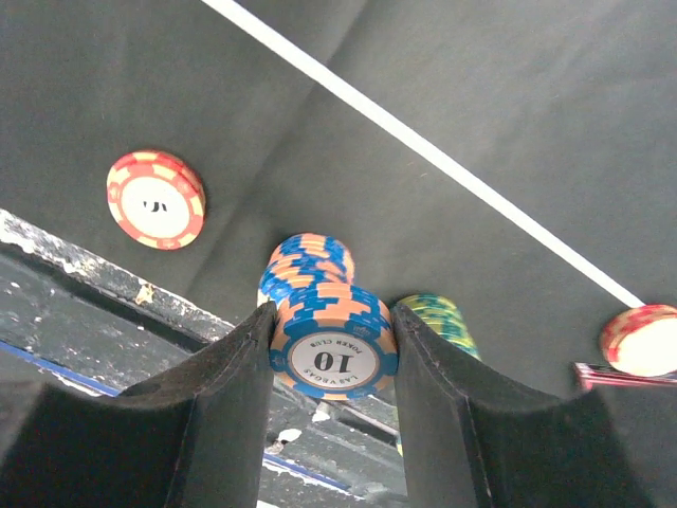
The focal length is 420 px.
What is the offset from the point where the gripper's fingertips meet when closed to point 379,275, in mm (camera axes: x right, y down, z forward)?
(21, -11, 51)

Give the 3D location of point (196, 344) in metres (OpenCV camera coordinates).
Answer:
(-0.085, 0.051, 0.247)

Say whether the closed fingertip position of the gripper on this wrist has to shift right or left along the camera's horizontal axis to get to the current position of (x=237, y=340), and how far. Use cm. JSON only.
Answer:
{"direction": "left", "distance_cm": 2.5}

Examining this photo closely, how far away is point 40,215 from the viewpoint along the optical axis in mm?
188

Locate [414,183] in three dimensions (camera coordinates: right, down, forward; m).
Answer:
(0.031, -0.031, 0.173)

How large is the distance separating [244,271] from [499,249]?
12.0 centimetres

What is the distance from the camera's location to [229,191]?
0.585 ft

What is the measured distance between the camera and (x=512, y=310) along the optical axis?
208mm

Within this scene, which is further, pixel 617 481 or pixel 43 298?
pixel 43 298

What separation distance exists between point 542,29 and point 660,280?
134 millimetres

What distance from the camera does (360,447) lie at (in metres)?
0.288

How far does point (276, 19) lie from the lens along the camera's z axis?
141mm

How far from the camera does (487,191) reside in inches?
6.83

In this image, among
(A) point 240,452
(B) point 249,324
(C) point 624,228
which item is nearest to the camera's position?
(A) point 240,452

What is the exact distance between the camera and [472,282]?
0.655ft

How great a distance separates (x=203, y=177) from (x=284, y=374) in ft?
0.299

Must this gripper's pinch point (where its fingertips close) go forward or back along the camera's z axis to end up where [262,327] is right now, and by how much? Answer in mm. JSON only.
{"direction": "back", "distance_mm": 31}

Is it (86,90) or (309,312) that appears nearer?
(309,312)

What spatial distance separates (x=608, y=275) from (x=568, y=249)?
2.7 centimetres

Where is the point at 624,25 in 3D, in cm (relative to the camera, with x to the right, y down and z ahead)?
(9.6, -7.8, 13.8)

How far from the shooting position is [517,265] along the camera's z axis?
193 millimetres

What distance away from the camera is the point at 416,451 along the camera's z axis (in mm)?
103

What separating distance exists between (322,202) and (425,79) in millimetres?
64

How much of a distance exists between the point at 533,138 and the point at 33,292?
0.843ft

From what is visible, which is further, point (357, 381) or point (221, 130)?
point (221, 130)

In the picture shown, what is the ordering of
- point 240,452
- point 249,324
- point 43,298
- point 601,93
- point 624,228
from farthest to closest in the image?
point 43,298, point 624,228, point 601,93, point 249,324, point 240,452

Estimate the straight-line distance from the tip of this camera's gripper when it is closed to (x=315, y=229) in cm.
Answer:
5.1
